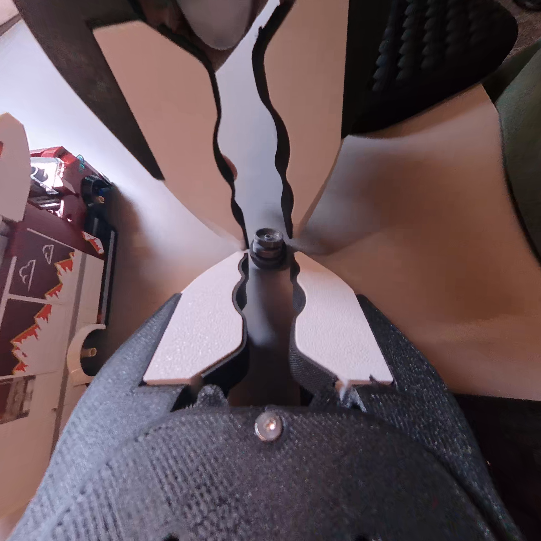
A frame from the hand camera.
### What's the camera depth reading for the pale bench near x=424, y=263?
About 144 millimeters from the camera.

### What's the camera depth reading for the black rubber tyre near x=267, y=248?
About 132 millimeters from the camera.

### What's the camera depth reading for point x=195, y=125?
About 76 millimeters from the camera.

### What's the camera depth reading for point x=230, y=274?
About 106 millimeters from the camera.

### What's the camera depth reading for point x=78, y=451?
About 49 millimeters from the camera.

